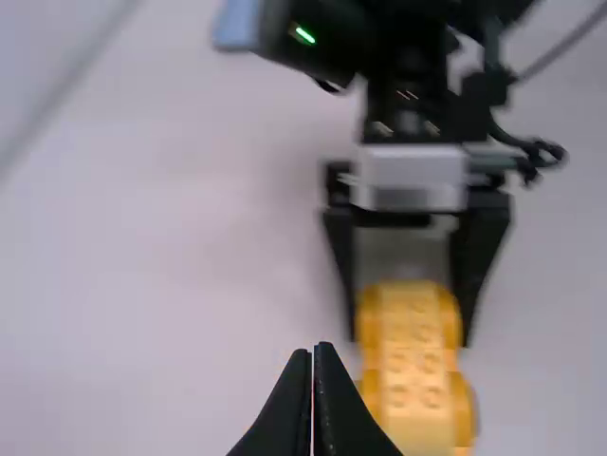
Operator: Which is nearer in depth, pixel (272, 163) or pixel (434, 91)?
Robot: pixel (434, 91)
Operator: distance camera pixel (338, 392)
(Unit: centimeters) Leave out the unit.
Robot: 6.7
Operator: is pixel (100, 70) further away than 24 cm from cam
Robot: Yes.
